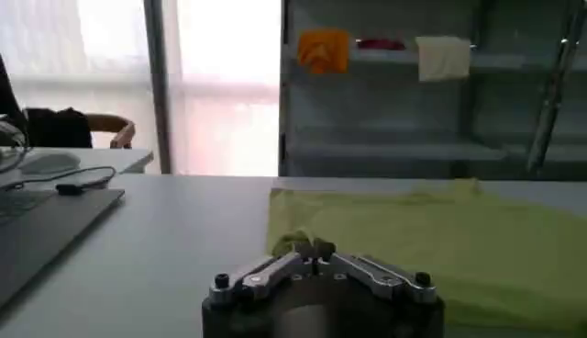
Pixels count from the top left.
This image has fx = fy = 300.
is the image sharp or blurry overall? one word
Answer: Blurry
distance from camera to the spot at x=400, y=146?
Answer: ~48.5 inches
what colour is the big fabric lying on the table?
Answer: yellow-green
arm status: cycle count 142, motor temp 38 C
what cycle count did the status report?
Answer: 142 cycles
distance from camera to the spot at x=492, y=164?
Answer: ~53.7 inches
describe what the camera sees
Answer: A gripper is over a table with a large piece of fabric on it, a laptop is at the left, and shelves with small cloths hanging off them stand behind next to a bright window.
